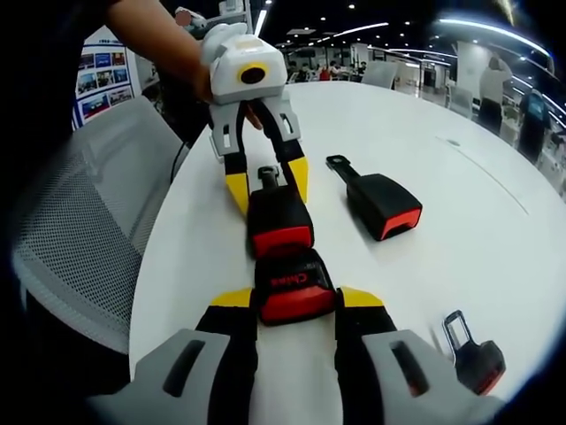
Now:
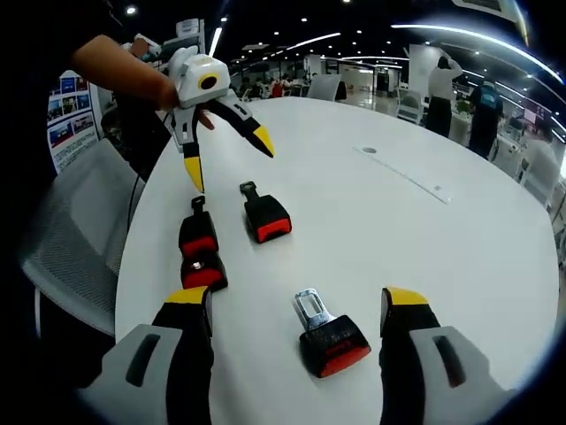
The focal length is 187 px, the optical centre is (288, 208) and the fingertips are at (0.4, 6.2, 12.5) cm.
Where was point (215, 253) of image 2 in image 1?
[313, 250]
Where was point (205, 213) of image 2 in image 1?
[288, 190]
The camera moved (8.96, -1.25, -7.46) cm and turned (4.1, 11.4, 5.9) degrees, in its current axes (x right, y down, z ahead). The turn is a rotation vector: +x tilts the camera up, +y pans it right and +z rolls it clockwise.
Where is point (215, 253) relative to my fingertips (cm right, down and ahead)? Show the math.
In image 1: (313, 250)
Lens distortion: too large to triangulate
Depth by eye ≈ 20.9 cm
Right of the camera ≈ -8.8 cm
Down from the camera ≈ 5.5 cm
Offset = (right, down, depth) − fingertips = (-8.8, 5.5, 20.9) − (0.4, 6.2, 12.5) = (-9.2, -0.7, 8.4) cm
Between the fingers? no
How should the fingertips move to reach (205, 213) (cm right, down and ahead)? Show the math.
In image 1: (288, 190)
Lens distortion: too large to triangulate
Depth by eye ≈ 26.1 cm
Right of the camera ≈ -12.4 cm
Down from the camera ≈ 0.8 cm
Offset = (right, down, depth) − fingertips = (-12.4, 0.8, 26.1) − (0.4, 6.2, 12.5) = (-12.8, -5.4, 13.6) cm
Between the fingers? no
